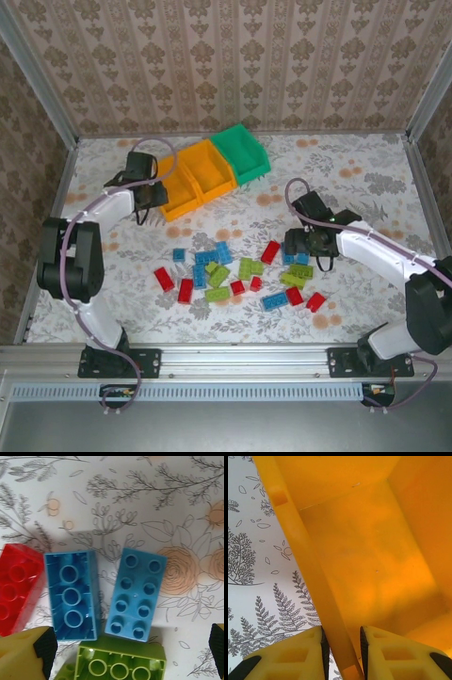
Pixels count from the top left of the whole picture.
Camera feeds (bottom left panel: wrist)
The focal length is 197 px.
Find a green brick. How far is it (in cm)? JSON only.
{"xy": [119, 662], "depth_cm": 13.9}
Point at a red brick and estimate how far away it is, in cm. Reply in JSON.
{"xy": [11, 588], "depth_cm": 14.5}
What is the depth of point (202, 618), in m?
0.155
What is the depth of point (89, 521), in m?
0.153
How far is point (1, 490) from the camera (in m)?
0.155
